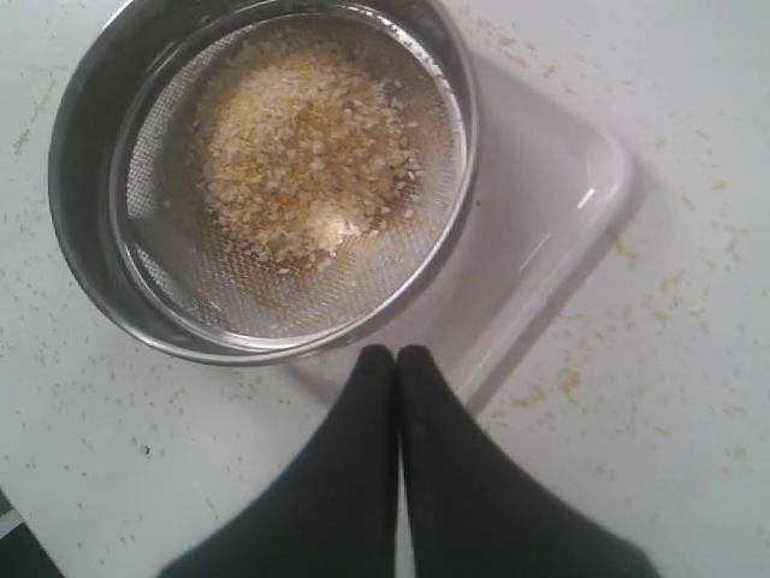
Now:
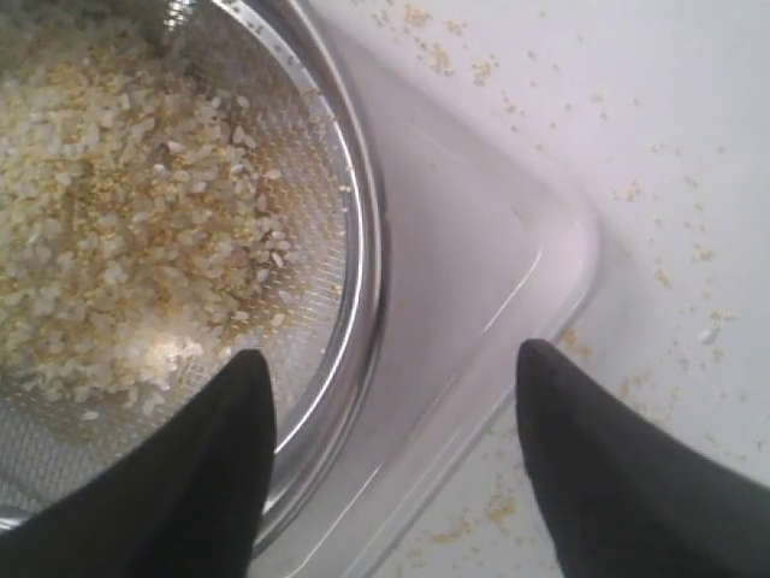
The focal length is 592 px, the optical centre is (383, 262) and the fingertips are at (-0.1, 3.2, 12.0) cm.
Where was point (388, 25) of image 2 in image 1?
[488, 45]
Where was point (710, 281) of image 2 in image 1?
[725, 203]
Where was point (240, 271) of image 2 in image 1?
[387, 180]
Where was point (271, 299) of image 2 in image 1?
[405, 201]
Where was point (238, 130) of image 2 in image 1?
[394, 99]
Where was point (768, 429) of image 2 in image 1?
out of view
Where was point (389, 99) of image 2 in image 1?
[487, 85]
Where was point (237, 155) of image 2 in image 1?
[392, 113]
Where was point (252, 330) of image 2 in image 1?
[391, 220]
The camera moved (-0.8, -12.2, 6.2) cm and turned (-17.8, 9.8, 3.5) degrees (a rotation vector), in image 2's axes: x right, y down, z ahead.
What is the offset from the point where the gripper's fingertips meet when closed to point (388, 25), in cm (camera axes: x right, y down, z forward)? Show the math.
Same point in image 1: (488, 45)
Lens distortion: small
With the camera's turn undone = (488, 45) rotated by (17.8, -9.8, -3.5) degrees = (373, -198)
Disparity in y = -198 − 25 = -223 px
Pixels from centre = -198 − 262 = -460 px
Depth = (focal length × move down − pixels from centre × move ahead) ÷ disparity = (592 × (-12.2) − (-460) × 6.2) ÷ (-223) = (-7222.4 − (-2852)) ÷ (-223) = -4370.4 ÷ (-223) = 19.6 cm
Right of the camera = (x − centre x) × depth ÷ focal length = (388 − 383) × 19.6 ÷ 592 = 0.2 cm
Down from the camera = (y − centre y) × depth ÷ focal length = (25 − 262) × 19.6 ÷ 592 = -7.8 cm
Offset = (right, down, depth) − fingertips = (0.2, -7.8, 19.6) − (-0.1, 3.2, 12.0) = (0.3, -11.0, 7.6) cm
Would the fingertips close on that exact spot? no
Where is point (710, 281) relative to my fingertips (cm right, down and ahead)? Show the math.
Same point in image 1: (725, 203)
Lens distortion: small
With the camera's turn undone = (725, 203) rotated by (17.8, -9.8, -3.5) degrees = (613, -1)
Disparity in y = -1 − 281 = -282 px
Pixels from centre = -1 − 262 = -263 px
Depth = (focal length × move down − pixels from centre × move ahead) ÷ disparity = (592 × (-12.2) − (-263) × 6.2) ÷ (-282) = (-7222.4 − (-1630.6)) ÷ (-282) = -5591.8 ÷ (-282) = 19.8 cm
Right of the camera = (x − centre x) × depth ÷ focal length = (710 − 383) × 19.8 ÷ 592 = 10.9 cm
Down from the camera = (y − centre y) × depth ÷ focal length = (281 − 262) × 19.8 ÷ 592 = 0.6 cm
Offset = (right, down, depth) − fingertips = (10.9, 0.6, 19.8) − (-0.1, 3.2, 12.0) = (11.0, -2.6, 7.8) cm
Would the fingertips close on that exact spot? no
